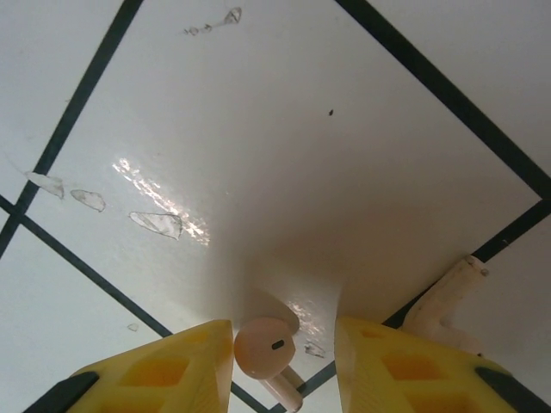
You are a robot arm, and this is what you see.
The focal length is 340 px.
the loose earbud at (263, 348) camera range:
3.6 in
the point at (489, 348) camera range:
3.5 in
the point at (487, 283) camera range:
3.2 in
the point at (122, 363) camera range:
2.6 in
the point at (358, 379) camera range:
2.7 in
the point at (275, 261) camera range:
3.6 in
